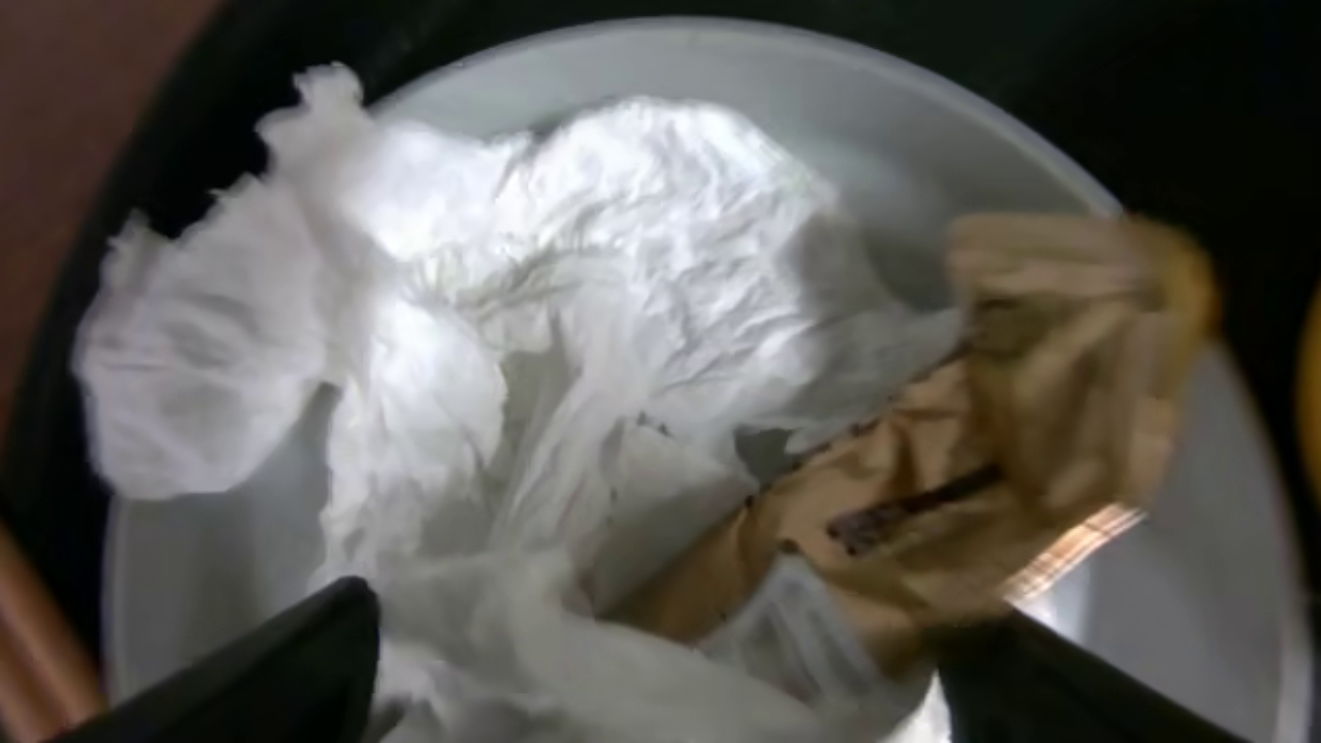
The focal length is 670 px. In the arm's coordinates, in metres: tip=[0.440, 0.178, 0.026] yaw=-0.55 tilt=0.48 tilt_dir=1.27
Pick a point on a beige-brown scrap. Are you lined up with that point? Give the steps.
Beige-brown scrap: at (991, 475)
Spot straight below the gripper: (653, 615)
Gap right in the image ≈ 0.045 m
Gap up in the image ≈ 0.020 m
Image right, in the arm's axes = (cos(yaw), sin(yaw)) = (cos(-0.55), sin(-0.55)) = (0.853, -0.523)
Image up, in the arm's axes = (-sin(yaw), cos(yaw)) = (0.523, 0.853)
Move = gap right × image right + gap up × image up = 0.045 × (0.853, -0.523) + 0.020 × (0.523, 0.853) = (0.049, -0.006) m
Goal = tip + move = (0.440, 0.178) + (0.049, -0.006) = (0.489, 0.172) m
Distance to move = √(0.049² + (-0.006)²) = 0.049 m
Lined up (within 0.02 m)? 0.049 ≥ 0.02, so no
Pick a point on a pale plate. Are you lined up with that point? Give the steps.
Pale plate: at (1218, 599)
Spot straight below the gripper: (653, 615)
Gap right in the image ≈ 0.082 m
Gap up in the image ≈ 0.001 m
Image right, in the arm's axes = (cos(yaw), sin(yaw)) = (cos(-0.55), sin(-0.55)) = (0.853, -0.523)
Image up, in the arm's axes = (-sin(yaw), cos(yaw)) = (0.523, 0.853)
Move = gap right × image right + gap up × image up = 0.082 × (0.853, -0.523) + 0.001 × (0.523, 0.853) = (0.070, -0.042) m
Goal = tip + move = (0.440, 0.178) + (0.070, -0.042) = (0.510, 0.136) m
Distance to move = √(0.070² + (-0.042)²) = 0.082 m
Lined up (within 0.02 m)? 0.082 ≥ 0.02, so no
